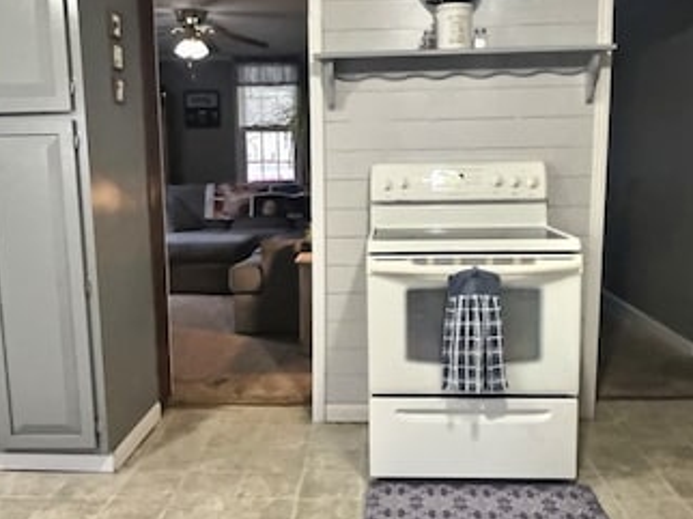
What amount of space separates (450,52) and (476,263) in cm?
98

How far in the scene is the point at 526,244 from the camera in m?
2.40

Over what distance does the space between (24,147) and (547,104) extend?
223 centimetres

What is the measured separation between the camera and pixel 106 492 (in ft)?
8.49

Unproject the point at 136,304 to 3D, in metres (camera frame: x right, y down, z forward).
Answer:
(-0.98, 0.21, 3.07)

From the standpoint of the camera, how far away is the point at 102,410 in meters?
2.70

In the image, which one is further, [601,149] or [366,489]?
[601,149]

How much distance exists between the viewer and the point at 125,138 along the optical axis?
2.94 m

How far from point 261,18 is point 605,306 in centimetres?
382

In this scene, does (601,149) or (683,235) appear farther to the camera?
(683,235)

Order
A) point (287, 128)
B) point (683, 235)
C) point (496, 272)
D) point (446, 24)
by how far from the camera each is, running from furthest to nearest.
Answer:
point (287, 128) > point (683, 235) > point (446, 24) > point (496, 272)

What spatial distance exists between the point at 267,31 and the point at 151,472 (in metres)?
4.64

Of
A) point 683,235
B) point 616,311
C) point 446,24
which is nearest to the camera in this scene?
point 446,24

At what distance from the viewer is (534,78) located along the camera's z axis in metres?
2.94

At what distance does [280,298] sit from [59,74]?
7.73 feet

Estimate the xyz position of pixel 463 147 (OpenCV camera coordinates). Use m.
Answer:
(0.55, -0.52, 3.01)

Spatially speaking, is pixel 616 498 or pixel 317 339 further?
pixel 317 339

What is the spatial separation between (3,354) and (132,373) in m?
0.54

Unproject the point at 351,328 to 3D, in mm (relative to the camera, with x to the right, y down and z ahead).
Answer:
(29, 336, 3188)

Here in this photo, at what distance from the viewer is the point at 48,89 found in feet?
8.19

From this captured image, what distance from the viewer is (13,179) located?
2.56 metres

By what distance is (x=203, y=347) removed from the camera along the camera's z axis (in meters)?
4.33

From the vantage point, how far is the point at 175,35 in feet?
19.2
